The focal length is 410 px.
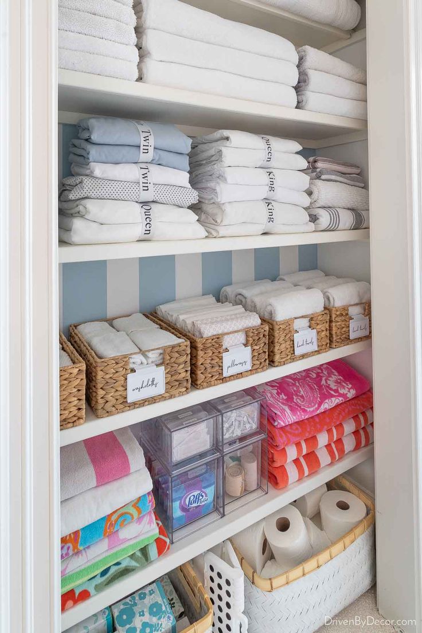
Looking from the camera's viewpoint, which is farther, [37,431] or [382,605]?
[382,605]

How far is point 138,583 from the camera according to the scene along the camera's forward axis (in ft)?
3.03

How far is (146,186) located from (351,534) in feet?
3.70

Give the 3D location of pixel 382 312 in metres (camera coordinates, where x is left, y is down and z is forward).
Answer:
(-0.49, -0.01, 1.17)

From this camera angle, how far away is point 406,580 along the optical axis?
116 centimetres

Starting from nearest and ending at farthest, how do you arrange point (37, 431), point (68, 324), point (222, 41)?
point (37, 431) < point (222, 41) < point (68, 324)

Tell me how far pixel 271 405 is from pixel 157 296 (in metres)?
0.48

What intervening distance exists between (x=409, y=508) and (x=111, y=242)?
106 cm

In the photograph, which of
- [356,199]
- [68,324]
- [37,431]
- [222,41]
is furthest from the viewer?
[356,199]

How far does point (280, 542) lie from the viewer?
115cm

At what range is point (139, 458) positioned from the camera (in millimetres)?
972

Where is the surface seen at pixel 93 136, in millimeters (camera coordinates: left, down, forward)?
(243, -371, 852)

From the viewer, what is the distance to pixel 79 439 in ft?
2.67

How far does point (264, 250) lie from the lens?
1489 millimetres

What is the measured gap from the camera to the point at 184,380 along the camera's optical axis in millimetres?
963

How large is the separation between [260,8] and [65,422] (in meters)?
1.17

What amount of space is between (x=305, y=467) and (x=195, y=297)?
618 mm

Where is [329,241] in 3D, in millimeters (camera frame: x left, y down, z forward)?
(-353, -224, 1226)

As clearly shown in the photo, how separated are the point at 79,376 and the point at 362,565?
1.07 metres

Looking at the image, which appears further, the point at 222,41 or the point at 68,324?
the point at 68,324

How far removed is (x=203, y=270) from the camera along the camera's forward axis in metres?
1.35

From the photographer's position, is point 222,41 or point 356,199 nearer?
point 222,41

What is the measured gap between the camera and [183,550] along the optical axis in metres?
1.00
